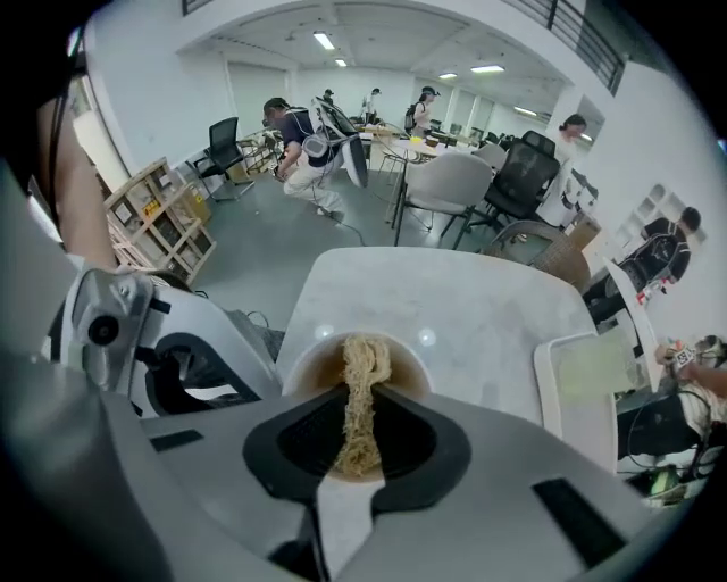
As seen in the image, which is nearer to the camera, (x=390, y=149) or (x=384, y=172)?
(x=390, y=149)

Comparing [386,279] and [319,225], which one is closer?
[386,279]

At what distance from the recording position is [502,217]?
55.89 inches

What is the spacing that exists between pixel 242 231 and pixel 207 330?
1.765m

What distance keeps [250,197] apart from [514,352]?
2.498m

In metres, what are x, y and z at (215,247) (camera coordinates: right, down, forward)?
(-1.360, -0.454, 1.259)

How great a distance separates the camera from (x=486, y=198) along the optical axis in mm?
1195

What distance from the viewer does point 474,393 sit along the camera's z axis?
16.2cm

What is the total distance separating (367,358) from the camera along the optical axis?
0.345ft

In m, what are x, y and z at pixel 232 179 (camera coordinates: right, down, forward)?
(-1.878, -1.688, 1.819)

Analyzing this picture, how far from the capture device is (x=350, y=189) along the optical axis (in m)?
1.745

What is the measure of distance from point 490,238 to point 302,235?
71.63 inches

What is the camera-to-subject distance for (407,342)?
19.2cm

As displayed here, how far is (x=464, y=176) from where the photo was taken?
0.644 metres

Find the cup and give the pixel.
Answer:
[299,370]

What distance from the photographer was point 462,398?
0.523ft

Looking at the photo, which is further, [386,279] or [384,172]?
[384,172]

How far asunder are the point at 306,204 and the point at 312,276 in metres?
1.692
